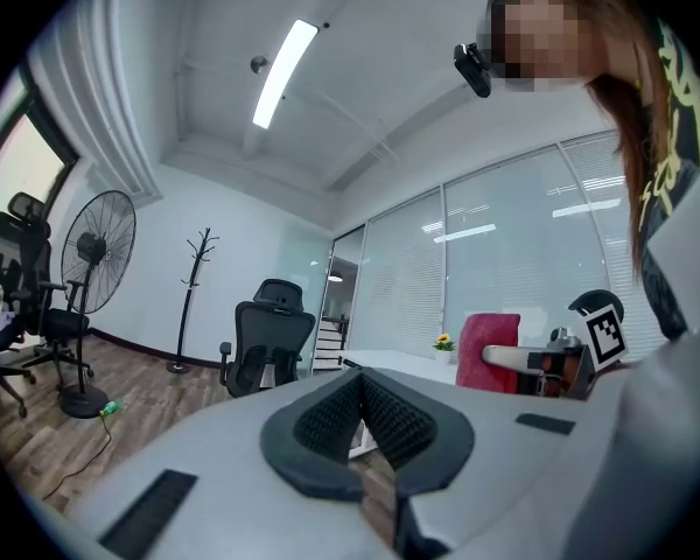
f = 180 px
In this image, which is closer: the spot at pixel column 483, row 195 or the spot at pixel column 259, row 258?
Should be the spot at pixel column 483, row 195.
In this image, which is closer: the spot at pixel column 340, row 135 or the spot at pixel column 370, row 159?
Should be the spot at pixel column 340, row 135.
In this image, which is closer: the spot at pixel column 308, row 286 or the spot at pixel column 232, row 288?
Should be the spot at pixel column 232, row 288.
